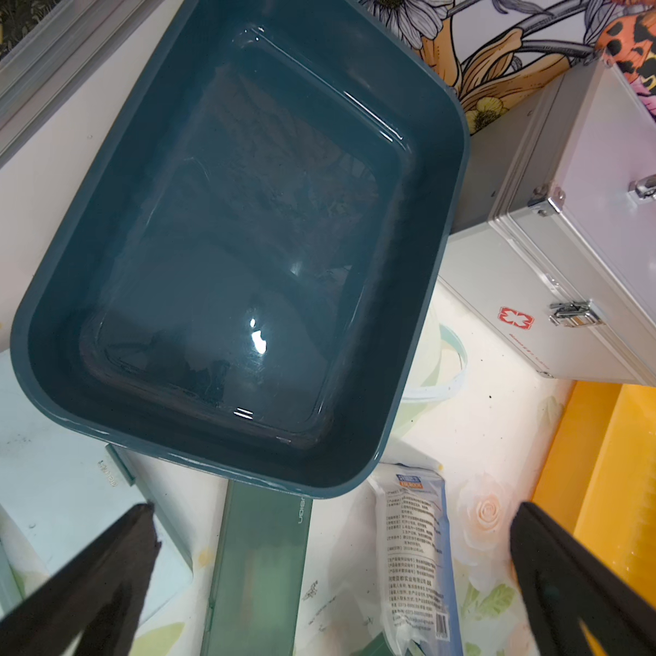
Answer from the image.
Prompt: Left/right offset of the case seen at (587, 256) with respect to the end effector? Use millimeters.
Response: right: 187 mm

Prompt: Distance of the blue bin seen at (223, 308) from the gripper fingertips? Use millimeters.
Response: 239 mm

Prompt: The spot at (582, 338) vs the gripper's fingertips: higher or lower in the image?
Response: higher

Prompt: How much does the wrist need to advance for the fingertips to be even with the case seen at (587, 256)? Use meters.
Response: 0.203 m

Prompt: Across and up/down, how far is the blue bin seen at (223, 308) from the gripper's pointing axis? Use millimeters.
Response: left: 95 mm; down: 44 mm

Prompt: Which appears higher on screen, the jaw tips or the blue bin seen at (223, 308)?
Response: the blue bin seen at (223, 308)

